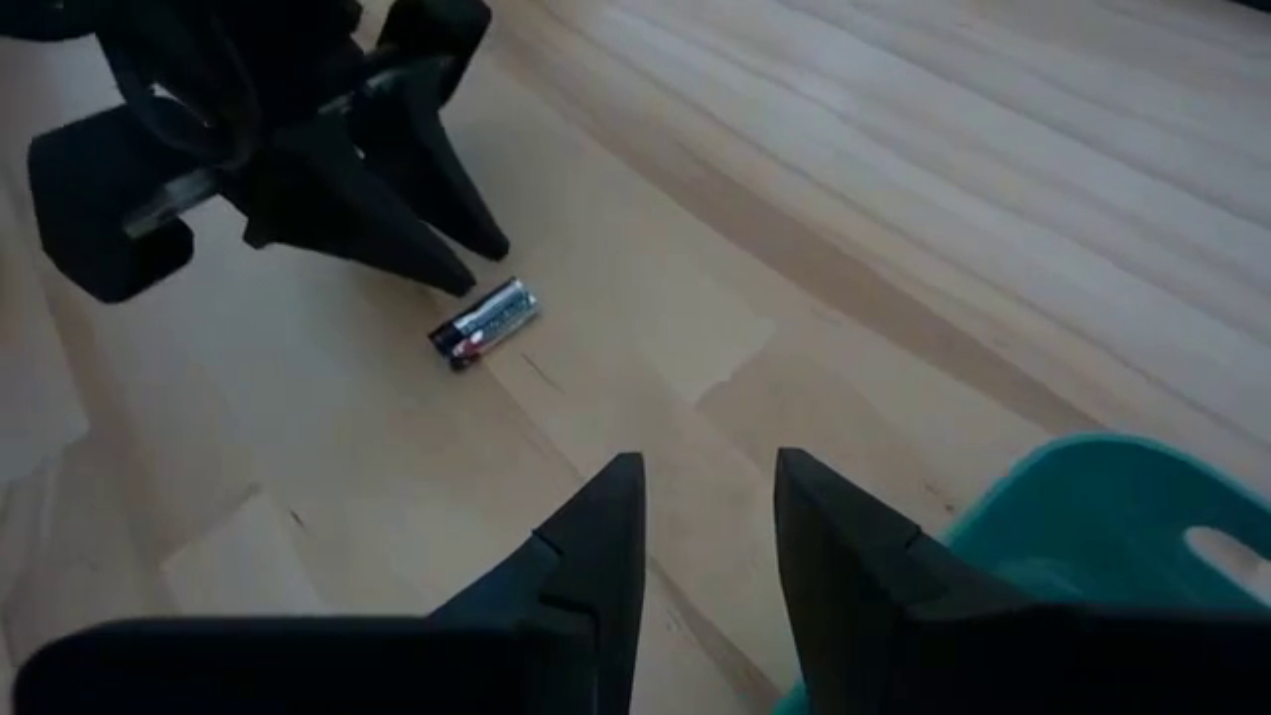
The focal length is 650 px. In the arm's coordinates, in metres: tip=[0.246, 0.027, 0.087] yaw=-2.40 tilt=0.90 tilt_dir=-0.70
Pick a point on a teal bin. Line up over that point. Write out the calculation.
Teal bin: at (1083, 547)
Spot straight below the gripper: (731, 591)
Error right in the image ≈ 0.097 m
Error up in the image ≈ 0.005 m
Image right, in the arm's axes = (cos(yaw), sin(yaw)) = (cos(-2.40), sin(-2.40)) = (-0.737, -0.675)
Image up, in the arm's axes = (-sin(yaw), cos(yaw)) = (0.675, -0.737)
Move = error right × image right + error up × image up = 0.097 × (-0.737, -0.675) + 0.005 × (0.675, -0.737) = (-0.068, -0.069) m
Goal = tip + move = (0.246, 0.027) + (-0.068, -0.069) = (0.178, -0.042) m
Distance to move = √((-0.068)² + (-0.069)²) = 0.097 m
Lined up before the move (within 0.02 m)? 0.097 ≥ 0.02, so no
